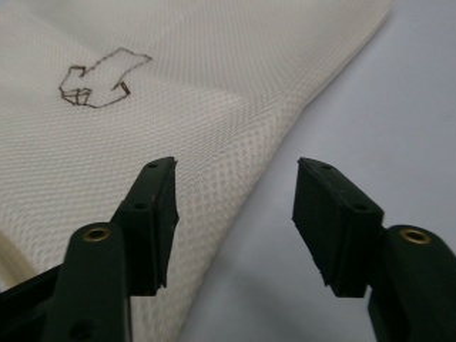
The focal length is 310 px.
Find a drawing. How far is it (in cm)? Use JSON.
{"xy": [96, 84], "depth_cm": 22.0}
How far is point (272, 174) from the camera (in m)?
0.16
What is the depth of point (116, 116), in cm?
20.1
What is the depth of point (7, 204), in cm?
16.1
